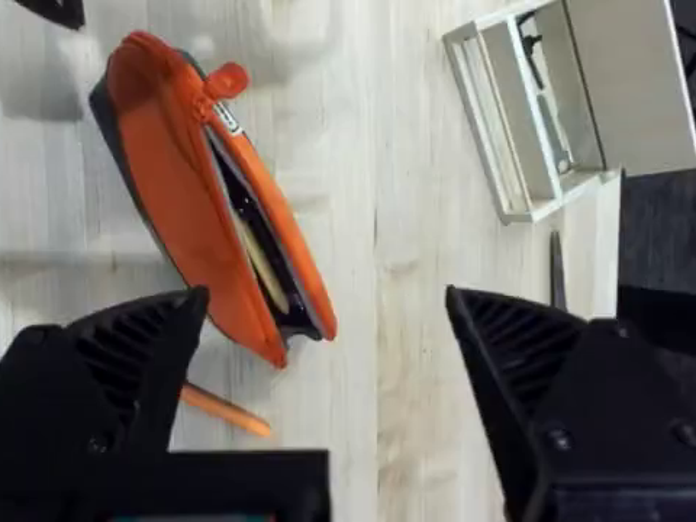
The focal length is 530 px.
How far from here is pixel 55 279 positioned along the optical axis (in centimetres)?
34.5

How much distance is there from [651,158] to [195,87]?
41.4cm

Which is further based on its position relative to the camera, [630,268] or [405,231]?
[630,268]

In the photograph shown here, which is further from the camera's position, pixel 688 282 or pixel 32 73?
pixel 688 282

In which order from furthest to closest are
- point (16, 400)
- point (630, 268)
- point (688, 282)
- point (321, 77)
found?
1. point (688, 282)
2. point (630, 268)
3. point (321, 77)
4. point (16, 400)

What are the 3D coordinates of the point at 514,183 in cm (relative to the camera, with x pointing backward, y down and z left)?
(-51.4, -7.4, -15.8)

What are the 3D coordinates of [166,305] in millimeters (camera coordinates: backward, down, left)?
(-164, 14, 57)

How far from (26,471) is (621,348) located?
13.8cm

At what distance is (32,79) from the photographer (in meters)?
0.33

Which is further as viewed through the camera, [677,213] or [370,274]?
[677,213]

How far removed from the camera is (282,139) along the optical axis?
0.41 metres

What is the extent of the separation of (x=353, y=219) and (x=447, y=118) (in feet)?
0.44

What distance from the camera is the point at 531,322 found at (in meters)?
0.15

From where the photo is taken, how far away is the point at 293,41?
16.15 inches

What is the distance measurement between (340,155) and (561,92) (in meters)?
0.24

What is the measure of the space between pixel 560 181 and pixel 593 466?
47.4 cm

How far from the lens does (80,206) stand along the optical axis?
34.9 cm

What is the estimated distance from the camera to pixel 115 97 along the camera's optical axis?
0.32 meters

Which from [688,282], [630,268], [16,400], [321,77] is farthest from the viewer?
[688,282]

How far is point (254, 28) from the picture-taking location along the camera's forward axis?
15.55 inches

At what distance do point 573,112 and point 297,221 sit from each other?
0.30 m

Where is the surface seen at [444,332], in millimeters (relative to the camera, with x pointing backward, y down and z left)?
(-503, 67, -90)

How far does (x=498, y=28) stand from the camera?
460 mm
